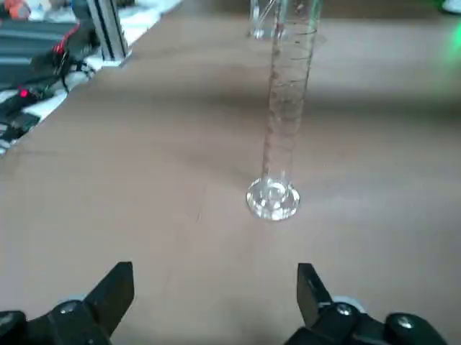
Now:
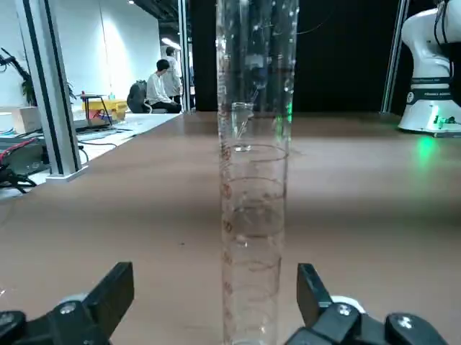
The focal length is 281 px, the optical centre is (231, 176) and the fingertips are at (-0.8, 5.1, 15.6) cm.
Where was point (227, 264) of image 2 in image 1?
[269, 134]
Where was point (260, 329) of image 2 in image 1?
[281, 172]
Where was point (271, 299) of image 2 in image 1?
[289, 152]
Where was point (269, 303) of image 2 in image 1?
[288, 154]
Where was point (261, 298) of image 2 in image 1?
[284, 151]
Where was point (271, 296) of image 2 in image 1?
[290, 150]
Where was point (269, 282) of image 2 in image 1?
[290, 142]
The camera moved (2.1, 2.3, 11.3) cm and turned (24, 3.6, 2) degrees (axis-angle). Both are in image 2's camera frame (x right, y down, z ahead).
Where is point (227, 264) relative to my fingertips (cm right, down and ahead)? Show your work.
Same point in image 1: (269, 134)
Lens distortion: small
Corrected for the turn = (269, 134) rotated by (-24, -3.6, -2) degrees = (252, 253)
Parallax in x = 252 − 227 = 25 px
Pixels from centre = 252 − 231 = 21 px
Depth = (focal length × move right − pixels from centre × move ahead) / parallax = (281 × 2.1 − 21 × 11.3) / 25 = (590.1 − 237.3) / 25 = 352.8 / 25 = 14.1 cm
Right of the camera = (x − centre x) × depth / focal length = (227 − 231) × 14.1 / 281 = -0.2 cm
Down from the camera = (y − centre y) × depth / focal length = (264 − 176) × 14.1 / 281 = 4.4 cm
From the fingertips = (right, down, depth) − fingertips = (-0.2, 4.4, 14.1) − (-0.8, 5.1, 15.6) = (0.6, -0.7, -1.5) cm
Would closing now pinch that exact spot? yes
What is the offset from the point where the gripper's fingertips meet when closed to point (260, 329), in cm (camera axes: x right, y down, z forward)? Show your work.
Same point in image 1: (281, 172)
Lens distortion: small, but there's too little parallax to triangulate reliably
Estimated depth ≈ 14.6 cm
Right of the camera ≈ 1.5 cm
Down from the camera ≈ 8.1 cm
From the fingertips = (right, down, depth) − fingertips = (1.5, 8.1, 14.6) − (-0.8, 5.1, 15.6) = (2.3, 3.0, -1.0) cm
Would closing now pinch that exact spot? no
